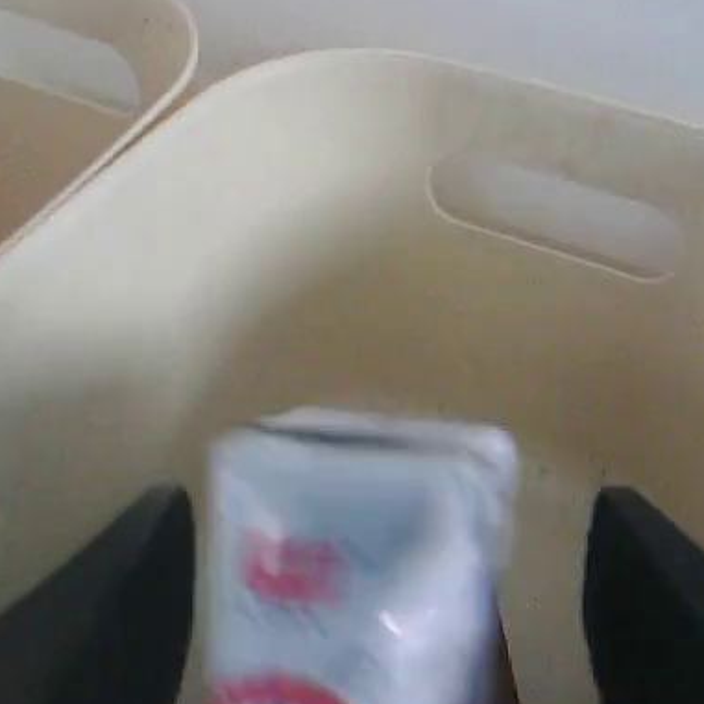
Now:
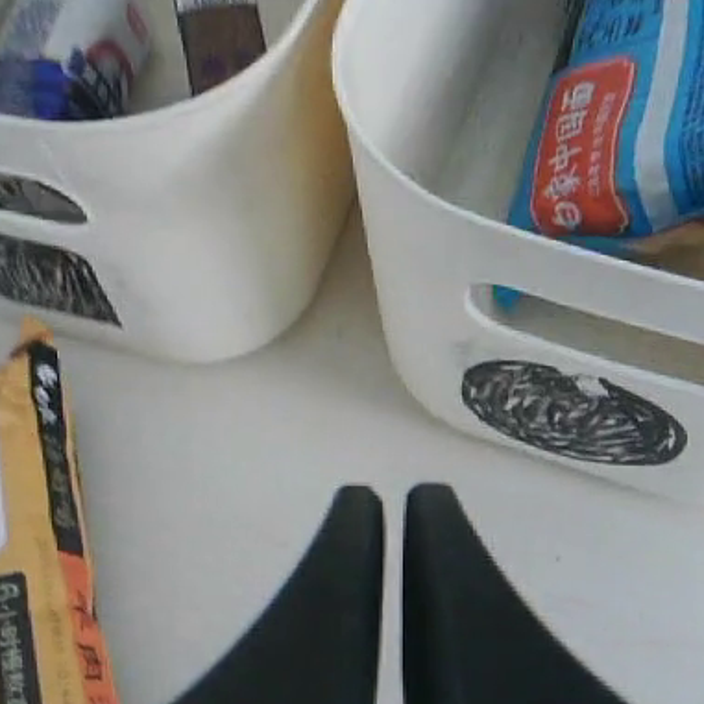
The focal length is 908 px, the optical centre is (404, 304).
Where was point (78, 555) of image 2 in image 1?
out of view
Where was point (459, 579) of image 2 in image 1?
on the gripper
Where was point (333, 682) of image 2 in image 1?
on the gripper
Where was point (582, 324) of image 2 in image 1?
out of view
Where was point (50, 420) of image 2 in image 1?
out of view
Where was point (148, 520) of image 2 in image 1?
out of view
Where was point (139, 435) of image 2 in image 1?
out of view
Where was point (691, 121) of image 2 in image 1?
out of view
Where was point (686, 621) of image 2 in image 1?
out of view
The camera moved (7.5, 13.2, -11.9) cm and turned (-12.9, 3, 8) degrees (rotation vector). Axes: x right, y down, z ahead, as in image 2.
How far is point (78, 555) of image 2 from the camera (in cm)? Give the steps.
In image 1: out of view, so can't triangulate
Depth ≈ 28.7 cm
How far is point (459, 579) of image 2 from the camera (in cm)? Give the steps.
In image 1: it moves with the camera, so can't triangulate
Depth ≈ 9.1 cm
